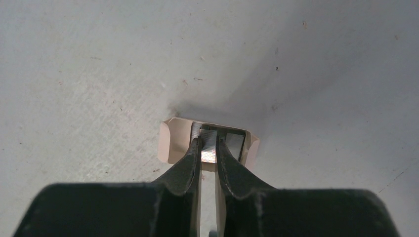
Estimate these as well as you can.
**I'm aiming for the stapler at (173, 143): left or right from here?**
left

